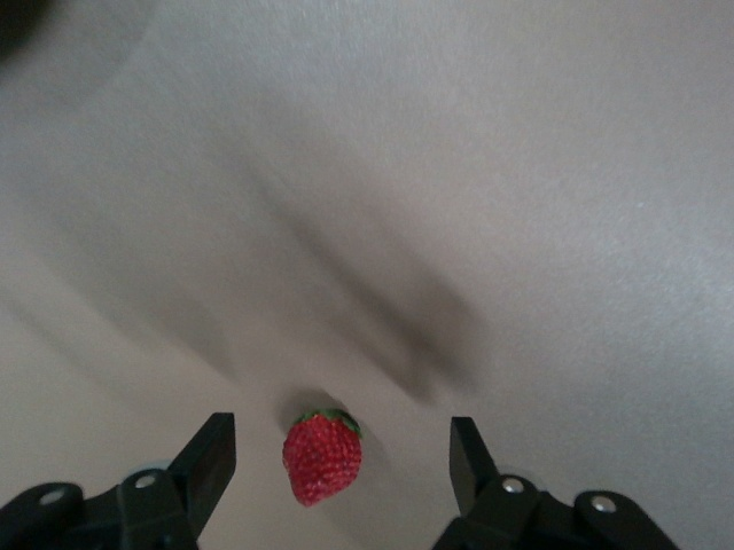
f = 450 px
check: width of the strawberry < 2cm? No
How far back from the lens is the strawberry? 17cm
